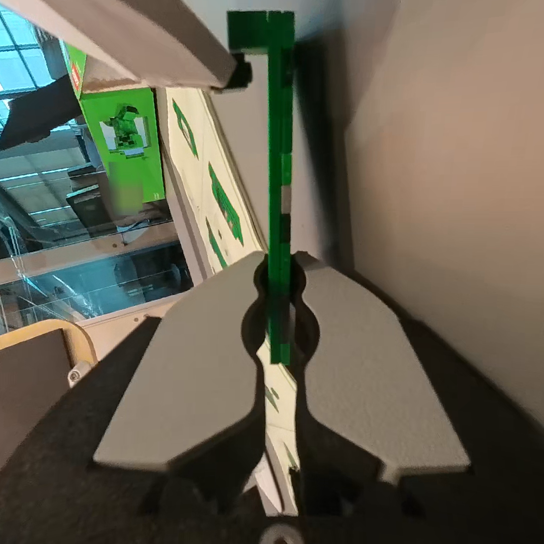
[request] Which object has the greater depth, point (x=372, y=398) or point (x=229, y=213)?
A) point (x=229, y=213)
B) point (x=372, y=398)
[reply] A
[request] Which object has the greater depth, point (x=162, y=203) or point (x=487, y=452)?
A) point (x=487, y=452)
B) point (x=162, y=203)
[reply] B
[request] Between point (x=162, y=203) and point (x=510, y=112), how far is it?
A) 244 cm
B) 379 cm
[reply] B
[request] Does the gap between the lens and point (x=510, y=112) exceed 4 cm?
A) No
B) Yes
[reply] B
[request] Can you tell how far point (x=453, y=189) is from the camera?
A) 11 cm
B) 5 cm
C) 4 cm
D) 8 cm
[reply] D
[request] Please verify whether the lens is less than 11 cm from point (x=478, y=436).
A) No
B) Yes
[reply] B
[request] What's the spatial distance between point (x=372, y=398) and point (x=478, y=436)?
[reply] 2 cm.
